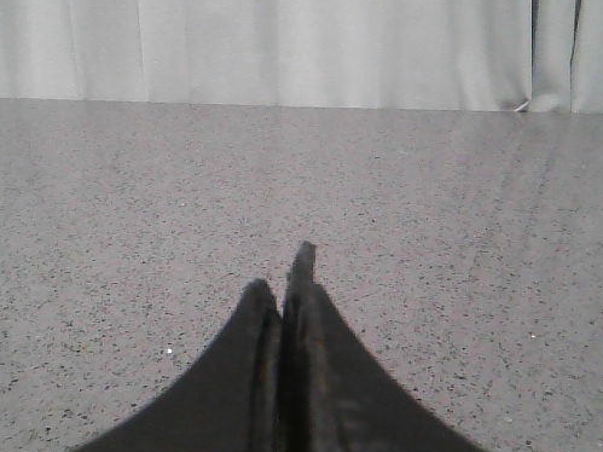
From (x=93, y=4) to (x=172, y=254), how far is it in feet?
1.505

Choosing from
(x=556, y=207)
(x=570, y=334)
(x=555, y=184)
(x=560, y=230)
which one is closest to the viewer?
(x=570, y=334)

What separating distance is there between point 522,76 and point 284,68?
0.319 meters

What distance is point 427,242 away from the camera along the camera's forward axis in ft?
1.605

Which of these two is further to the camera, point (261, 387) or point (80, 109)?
point (80, 109)

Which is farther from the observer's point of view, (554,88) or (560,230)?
(554,88)

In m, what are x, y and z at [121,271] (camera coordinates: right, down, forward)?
(-0.133, 0.033, 0.440)

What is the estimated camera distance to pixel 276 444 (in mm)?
92

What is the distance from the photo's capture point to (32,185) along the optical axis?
1.863 feet

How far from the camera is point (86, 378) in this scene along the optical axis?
0.342 meters

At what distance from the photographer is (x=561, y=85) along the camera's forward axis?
2.617 ft

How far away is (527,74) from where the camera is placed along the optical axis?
0.787m

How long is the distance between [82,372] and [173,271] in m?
0.112

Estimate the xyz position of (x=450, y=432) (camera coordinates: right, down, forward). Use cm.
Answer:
(1.7, 2.3, 6.9)

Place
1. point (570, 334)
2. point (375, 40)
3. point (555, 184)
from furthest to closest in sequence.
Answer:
point (375, 40)
point (555, 184)
point (570, 334)

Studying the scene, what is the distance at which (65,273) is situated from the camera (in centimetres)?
43.5

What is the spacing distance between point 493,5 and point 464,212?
1.165 ft

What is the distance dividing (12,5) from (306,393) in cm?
84.3

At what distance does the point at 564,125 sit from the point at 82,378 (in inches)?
26.08

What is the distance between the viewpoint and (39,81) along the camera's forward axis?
81.0cm

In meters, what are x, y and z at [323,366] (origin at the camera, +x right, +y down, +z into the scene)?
(0.003, 0.019, 0.082)

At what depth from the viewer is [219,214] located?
524mm

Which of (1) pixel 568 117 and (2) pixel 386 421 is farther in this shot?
(1) pixel 568 117
